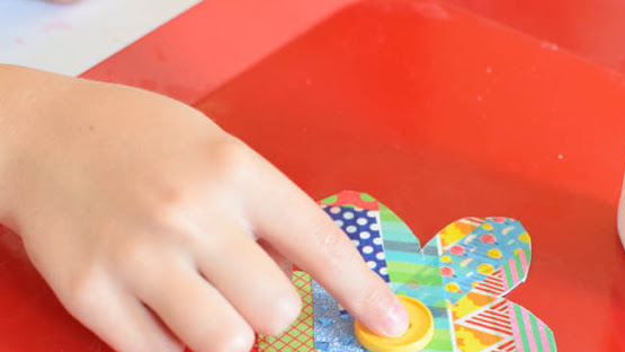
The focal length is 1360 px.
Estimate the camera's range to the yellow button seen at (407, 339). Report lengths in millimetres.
The yellow button seen at (407, 339) sits about 443 millimetres away.
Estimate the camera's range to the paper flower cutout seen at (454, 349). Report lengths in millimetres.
The paper flower cutout seen at (454, 349) sits about 444 millimetres away.
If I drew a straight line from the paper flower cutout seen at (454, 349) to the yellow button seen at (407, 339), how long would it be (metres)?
About 0.016 metres, straight-line.
